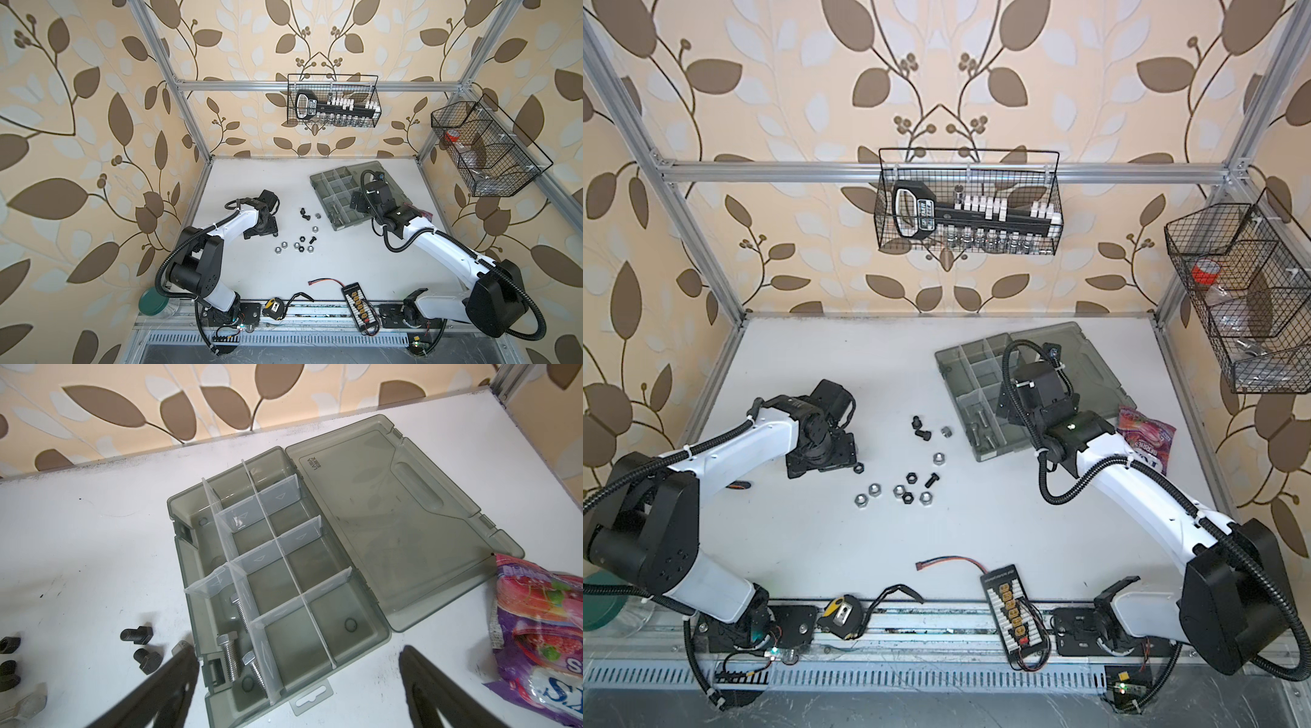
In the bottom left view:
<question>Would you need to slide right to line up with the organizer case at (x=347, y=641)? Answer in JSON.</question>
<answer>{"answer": true}</answer>
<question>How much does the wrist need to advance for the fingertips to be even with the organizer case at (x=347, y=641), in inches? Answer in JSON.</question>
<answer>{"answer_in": 4.3}</answer>
